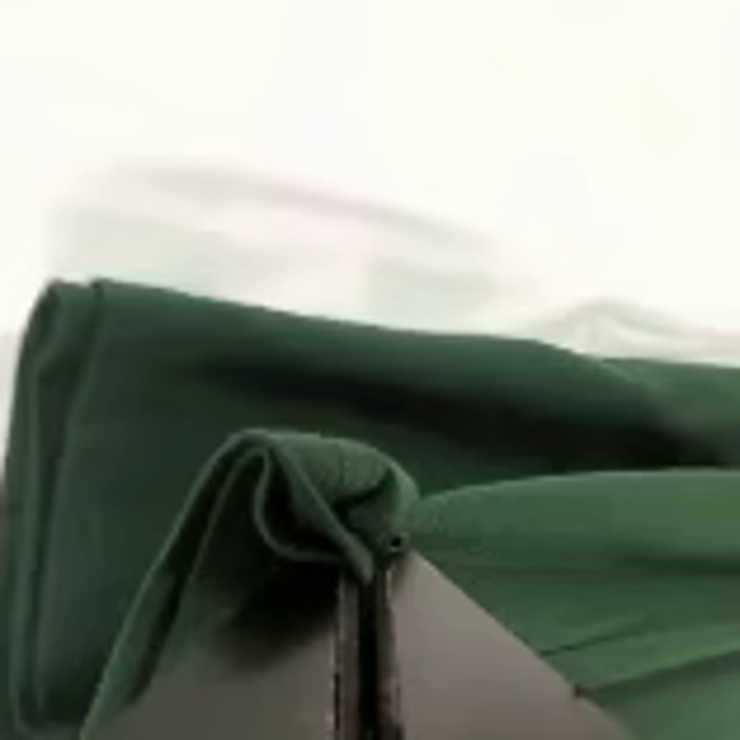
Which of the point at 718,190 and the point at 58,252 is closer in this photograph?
the point at 58,252

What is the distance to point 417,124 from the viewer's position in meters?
0.270

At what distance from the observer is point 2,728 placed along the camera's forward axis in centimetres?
22.2

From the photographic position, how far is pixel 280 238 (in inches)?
9.92

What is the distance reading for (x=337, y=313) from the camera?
10.37 inches

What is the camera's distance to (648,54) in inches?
12.28

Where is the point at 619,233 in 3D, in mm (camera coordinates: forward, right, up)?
(312, 69, 38)

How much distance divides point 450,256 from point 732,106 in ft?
0.374

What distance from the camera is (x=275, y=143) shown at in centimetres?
24.9

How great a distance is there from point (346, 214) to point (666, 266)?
11.0cm

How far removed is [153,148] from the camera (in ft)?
0.767

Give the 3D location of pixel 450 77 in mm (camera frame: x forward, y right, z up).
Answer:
(275, 19, 70)

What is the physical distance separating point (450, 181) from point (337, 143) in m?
0.033

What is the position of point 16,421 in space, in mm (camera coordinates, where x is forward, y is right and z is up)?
(220, -69, -10)

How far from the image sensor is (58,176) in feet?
0.733

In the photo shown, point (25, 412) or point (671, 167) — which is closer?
point (25, 412)

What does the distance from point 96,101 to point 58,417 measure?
0.063m

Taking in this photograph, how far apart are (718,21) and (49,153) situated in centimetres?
20.2

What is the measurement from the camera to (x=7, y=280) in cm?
21.9
